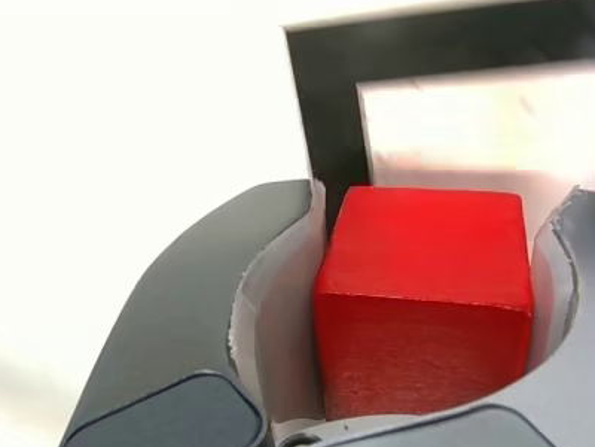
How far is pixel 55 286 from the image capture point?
0.223m

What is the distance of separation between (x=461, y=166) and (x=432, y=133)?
1.2cm

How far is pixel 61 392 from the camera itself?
0.845ft

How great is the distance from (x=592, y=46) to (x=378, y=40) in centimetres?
5.1

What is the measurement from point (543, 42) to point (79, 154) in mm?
140

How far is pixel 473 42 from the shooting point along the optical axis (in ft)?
0.463

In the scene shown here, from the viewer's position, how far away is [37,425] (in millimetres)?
276

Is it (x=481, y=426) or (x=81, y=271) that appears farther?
(x=81, y=271)

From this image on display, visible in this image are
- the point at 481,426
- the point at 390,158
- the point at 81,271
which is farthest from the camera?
the point at 81,271

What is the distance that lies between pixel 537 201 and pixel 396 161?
40mm

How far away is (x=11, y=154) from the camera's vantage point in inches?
7.73

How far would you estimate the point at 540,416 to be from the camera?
0.197ft

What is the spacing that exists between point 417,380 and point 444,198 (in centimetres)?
4.2

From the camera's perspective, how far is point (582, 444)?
0.057 m

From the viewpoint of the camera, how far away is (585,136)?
5.69 inches

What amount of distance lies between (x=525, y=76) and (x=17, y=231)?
17.8 cm

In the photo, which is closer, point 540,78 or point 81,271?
point 540,78

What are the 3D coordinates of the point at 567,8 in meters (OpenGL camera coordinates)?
(0.062, 0.049, -0.132)

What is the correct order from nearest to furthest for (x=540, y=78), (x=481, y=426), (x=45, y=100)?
(x=481, y=426), (x=540, y=78), (x=45, y=100)

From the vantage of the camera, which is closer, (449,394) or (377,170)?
(449,394)

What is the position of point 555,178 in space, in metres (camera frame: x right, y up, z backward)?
(0.069, 0.012, -0.152)

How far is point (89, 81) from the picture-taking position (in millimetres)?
175

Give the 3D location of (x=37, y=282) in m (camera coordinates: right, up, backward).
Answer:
(-0.099, -0.023, -0.225)
